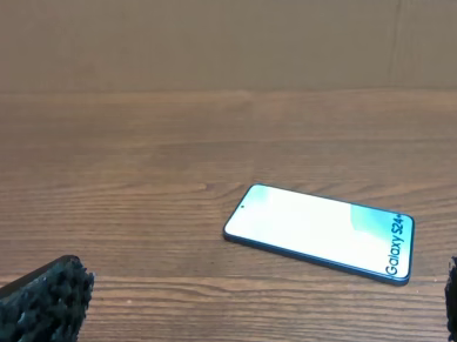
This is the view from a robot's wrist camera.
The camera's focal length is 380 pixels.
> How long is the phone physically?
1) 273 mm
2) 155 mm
2) 155 mm
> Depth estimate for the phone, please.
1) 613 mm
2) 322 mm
2) 322 mm
